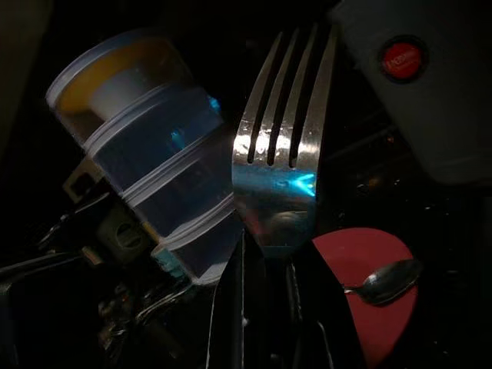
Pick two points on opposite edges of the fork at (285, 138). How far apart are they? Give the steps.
Real size ~ 2.4 cm
Opposite edges: (237, 132), (320, 143)
Size in the image = sqrt((320 - 237)**2 + (143 - 132)**2) = 84 px
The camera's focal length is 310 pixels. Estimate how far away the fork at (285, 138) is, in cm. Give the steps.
Distance from the camera = focal length * real size / size in the image = 310 * 2.4 / 84 = 8.9 cm
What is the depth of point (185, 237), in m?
0.52
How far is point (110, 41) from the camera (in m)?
0.47
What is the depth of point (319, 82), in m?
0.09
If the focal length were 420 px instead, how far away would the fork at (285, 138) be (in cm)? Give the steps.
Distance from the camera = focal length * real size / size in the image = 420 * 2.4 / 84 = 12.0 cm
